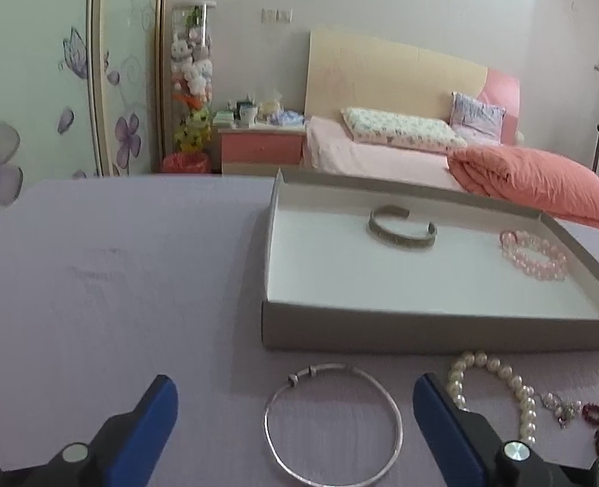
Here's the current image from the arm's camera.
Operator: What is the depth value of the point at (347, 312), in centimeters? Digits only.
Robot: 18.3
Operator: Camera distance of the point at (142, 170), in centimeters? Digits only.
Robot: 182.7
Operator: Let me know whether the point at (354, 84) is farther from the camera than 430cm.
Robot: No.
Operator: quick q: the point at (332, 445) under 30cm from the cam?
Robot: Yes.
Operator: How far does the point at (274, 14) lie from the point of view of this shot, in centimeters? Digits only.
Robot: 184.4
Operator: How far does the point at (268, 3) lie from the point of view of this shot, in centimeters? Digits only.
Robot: 180.2
